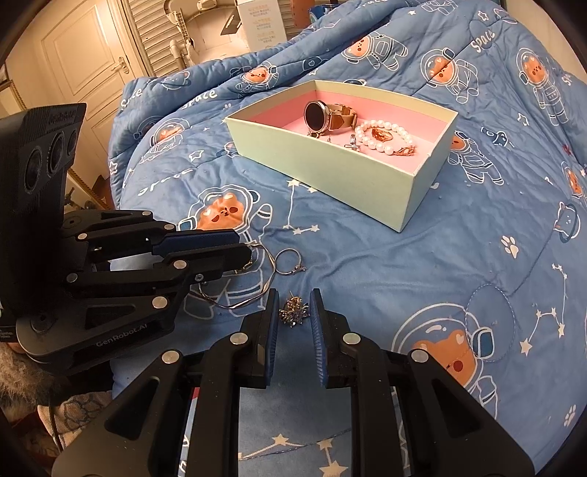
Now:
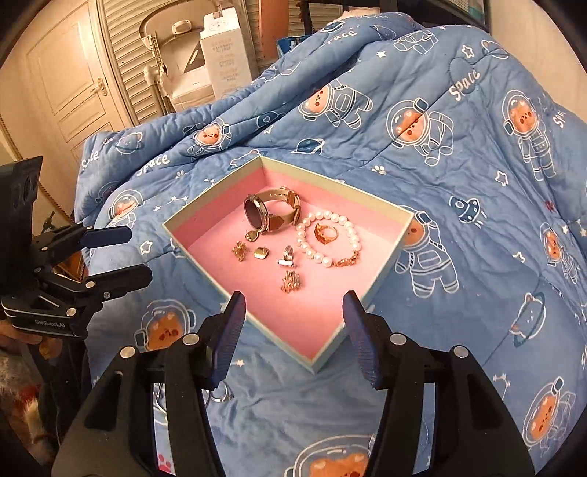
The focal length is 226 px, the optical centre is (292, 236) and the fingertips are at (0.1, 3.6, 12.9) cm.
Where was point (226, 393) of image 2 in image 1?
[298, 265]
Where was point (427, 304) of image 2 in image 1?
[482, 188]
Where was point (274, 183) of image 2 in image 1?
[329, 101]
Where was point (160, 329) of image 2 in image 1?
[213, 212]
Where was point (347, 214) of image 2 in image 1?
[399, 122]
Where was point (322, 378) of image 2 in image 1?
[409, 236]
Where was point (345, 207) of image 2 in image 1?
[396, 116]
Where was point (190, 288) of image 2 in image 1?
[251, 174]
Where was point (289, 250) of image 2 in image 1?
[354, 139]
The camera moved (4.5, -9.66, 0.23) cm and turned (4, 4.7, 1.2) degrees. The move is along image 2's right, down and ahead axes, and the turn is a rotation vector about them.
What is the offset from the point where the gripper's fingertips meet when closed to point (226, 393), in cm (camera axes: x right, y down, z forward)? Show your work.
Same point in image 1: (298, 265)
Lens distortion: too large to triangulate
Depth by eye ~ 14.1 cm
Right of the camera ~ -5.3 cm
Down from the camera ~ 12.4 cm
Offset = (right, down, depth) - fingertips = (-5.3, 12.4, 14.1) - (0.1, 3.6, 12.9) = (-5.4, 8.8, 1.2) cm
Between the fingers? no
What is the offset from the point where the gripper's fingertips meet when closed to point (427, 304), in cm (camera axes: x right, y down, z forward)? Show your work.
Same point in image 1: (482, 188)
Lens distortion: too large to triangulate
Depth by eye ~ 16.7 cm
Right of the camera ~ 11.9 cm
Down from the camera ~ 6.0 cm
Offset = (right, down, depth) - fingertips = (11.9, 6.0, 16.7) - (0.1, 3.6, 12.9) = (11.8, 2.4, 3.8) cm
Between the fingers? no
